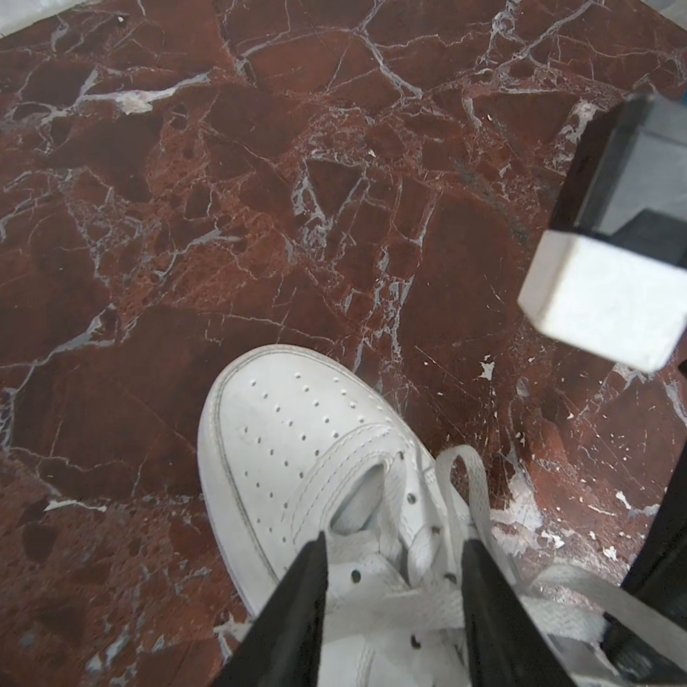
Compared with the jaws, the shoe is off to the left.
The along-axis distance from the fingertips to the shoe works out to 5.0 cm.
